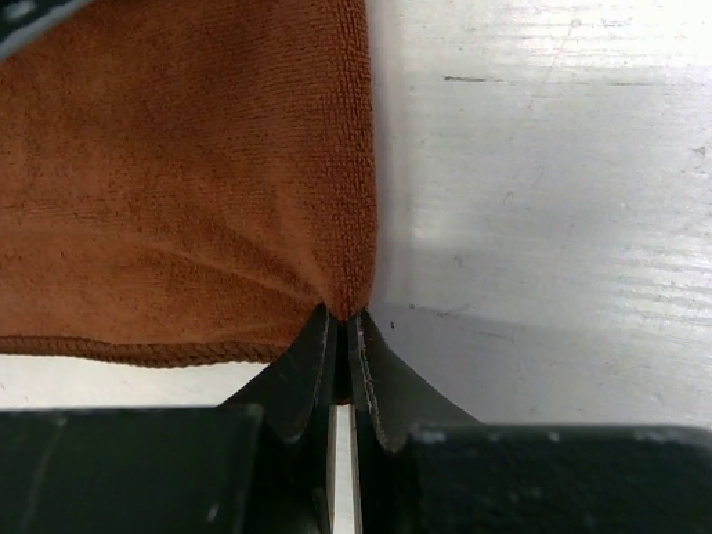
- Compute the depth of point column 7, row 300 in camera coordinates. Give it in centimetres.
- around 20.4 cm
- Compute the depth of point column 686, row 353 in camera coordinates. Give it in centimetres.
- around 12.5 cm
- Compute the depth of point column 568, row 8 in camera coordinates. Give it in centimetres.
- around 11.5 cm
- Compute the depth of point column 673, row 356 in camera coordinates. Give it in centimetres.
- around 12.6 cm
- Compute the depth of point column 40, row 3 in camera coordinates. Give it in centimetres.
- around 6.6 cm
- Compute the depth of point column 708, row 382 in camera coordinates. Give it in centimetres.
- around 12.5 cm
